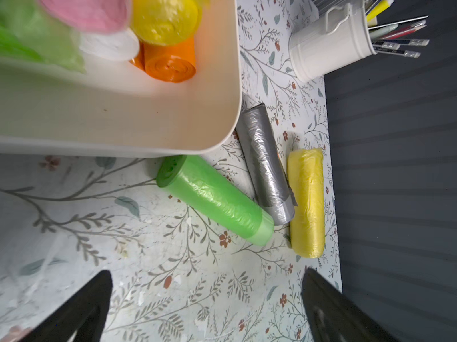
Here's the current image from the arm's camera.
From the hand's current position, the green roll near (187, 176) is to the left.
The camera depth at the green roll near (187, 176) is 154 millimeters.
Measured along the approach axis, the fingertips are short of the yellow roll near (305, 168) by 204 millimeters.
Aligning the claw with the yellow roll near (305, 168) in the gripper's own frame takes 156 millimeters to the right and 43 millimeters down.
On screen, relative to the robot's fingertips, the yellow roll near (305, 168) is higher.
